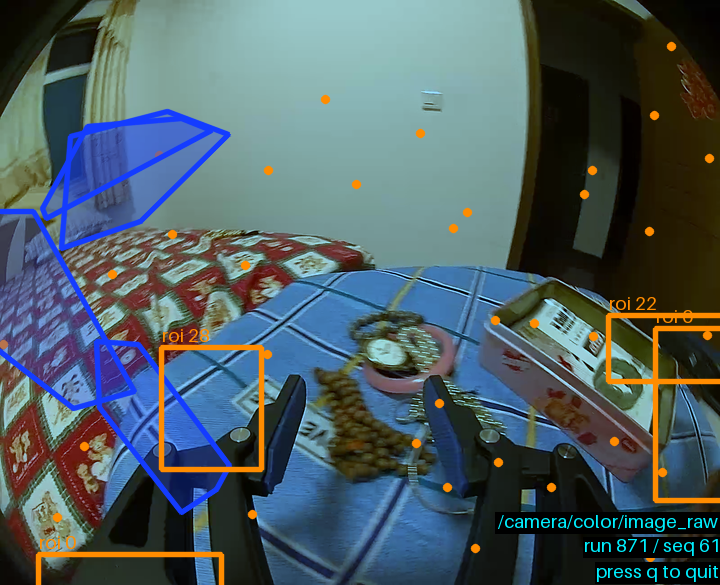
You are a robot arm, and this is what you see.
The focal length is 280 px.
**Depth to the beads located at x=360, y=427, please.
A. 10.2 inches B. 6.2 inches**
B

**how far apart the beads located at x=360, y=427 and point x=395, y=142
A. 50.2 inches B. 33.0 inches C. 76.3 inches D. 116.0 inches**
A

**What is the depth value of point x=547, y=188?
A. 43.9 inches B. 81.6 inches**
B

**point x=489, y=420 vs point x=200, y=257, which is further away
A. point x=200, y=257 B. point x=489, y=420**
A

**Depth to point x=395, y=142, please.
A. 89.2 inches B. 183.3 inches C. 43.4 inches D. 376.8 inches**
C

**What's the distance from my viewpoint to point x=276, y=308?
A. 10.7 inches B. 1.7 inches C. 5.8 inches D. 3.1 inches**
A

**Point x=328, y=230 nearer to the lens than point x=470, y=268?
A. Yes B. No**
B

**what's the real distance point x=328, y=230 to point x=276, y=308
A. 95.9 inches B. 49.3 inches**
B

